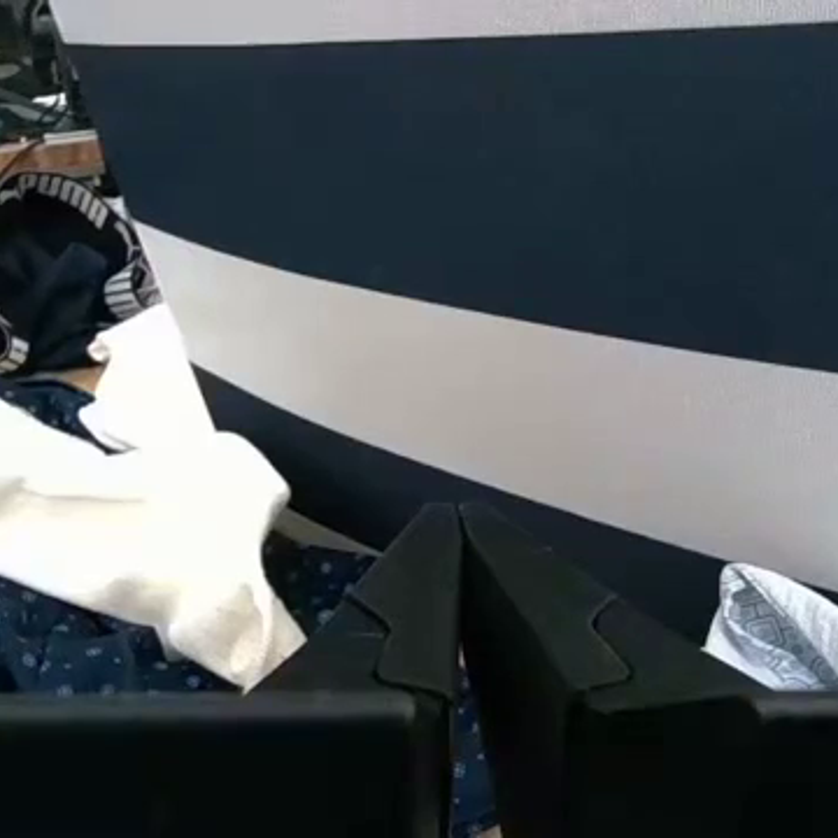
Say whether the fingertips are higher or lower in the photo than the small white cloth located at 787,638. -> The fingertips are higher in the photo.
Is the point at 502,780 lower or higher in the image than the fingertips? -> The point at 502,780 is lower in the image.
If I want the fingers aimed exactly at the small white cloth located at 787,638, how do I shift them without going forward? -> Needs 7.6 centimetres to the right and 4.9 centimetres down to point at the small white cloth located at 787,638.
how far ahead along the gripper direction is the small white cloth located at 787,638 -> 4.3 centimetres.
